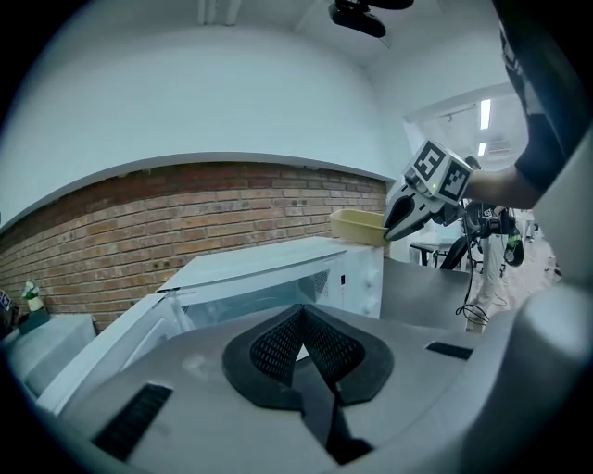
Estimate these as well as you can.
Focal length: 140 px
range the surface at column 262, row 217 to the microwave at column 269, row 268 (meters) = 0.548
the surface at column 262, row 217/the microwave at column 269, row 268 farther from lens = surface at column 262, row 217
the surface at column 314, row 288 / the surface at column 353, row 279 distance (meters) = 0.106
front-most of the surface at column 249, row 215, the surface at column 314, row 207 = surface at column 249, row 215
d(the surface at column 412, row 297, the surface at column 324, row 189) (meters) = 0.784
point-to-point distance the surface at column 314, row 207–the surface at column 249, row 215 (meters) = 0.406
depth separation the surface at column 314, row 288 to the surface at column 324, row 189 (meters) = 0.565
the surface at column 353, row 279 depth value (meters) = 0.289
